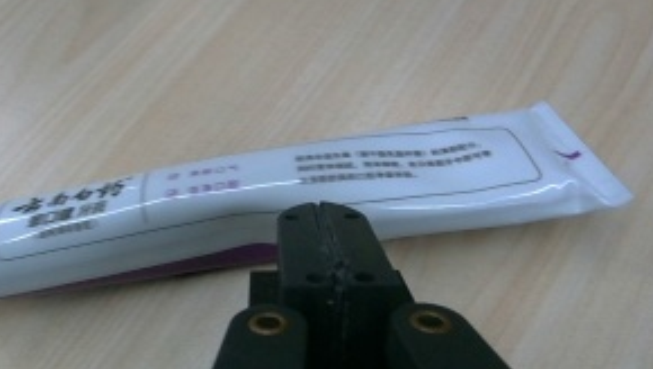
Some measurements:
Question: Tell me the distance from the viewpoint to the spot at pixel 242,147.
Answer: I'd say 17.2 cm.

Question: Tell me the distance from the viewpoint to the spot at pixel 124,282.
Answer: I'd say 14.6 cm.

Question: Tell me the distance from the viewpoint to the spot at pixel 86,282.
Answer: I'd say 14.0 cm.

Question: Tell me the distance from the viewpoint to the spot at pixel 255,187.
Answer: I'd say 13.2 cm.

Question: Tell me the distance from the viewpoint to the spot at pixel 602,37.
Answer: I'd say 18.0 cm.

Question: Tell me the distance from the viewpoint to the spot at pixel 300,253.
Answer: I'd say 8.7 cm.

